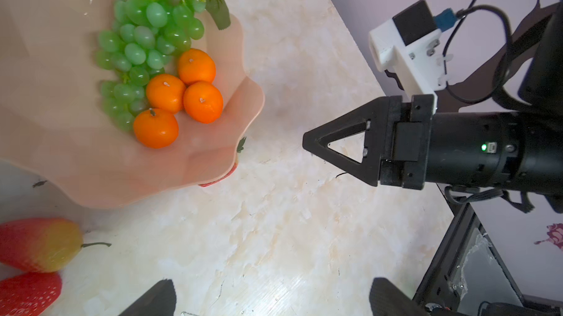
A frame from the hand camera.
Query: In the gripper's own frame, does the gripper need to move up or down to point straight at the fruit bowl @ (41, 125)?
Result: Up.
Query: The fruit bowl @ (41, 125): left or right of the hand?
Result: Left.
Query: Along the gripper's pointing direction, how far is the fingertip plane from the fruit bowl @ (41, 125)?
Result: 11.4 cm.
